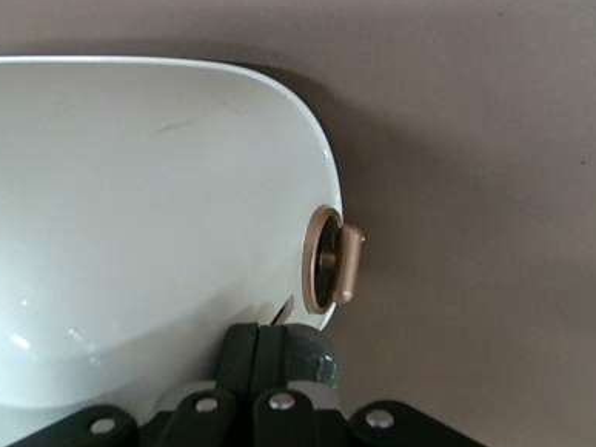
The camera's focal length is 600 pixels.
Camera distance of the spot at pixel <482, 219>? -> about 23.6 cm
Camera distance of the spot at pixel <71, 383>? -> about 12.1 cm
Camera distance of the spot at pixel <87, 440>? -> about 10.5 cm
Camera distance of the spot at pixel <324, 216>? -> about 21.3 cm
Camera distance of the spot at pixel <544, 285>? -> about 23.9 cm
